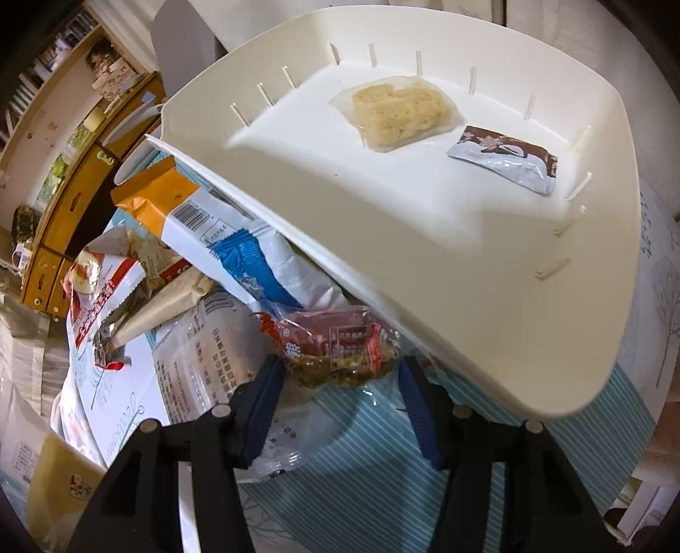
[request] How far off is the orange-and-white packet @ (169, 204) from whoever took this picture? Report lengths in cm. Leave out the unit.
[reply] 11.6
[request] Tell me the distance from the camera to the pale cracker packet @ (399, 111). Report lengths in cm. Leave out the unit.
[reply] 14.7
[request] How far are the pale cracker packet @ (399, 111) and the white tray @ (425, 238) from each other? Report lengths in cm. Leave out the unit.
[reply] 9.6
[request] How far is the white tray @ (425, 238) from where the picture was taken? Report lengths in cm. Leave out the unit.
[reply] 14.5
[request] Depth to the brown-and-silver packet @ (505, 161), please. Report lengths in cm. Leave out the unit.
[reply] 13.5
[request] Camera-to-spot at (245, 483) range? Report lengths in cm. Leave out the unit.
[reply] 13.1
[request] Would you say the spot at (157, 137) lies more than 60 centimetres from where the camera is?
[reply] No
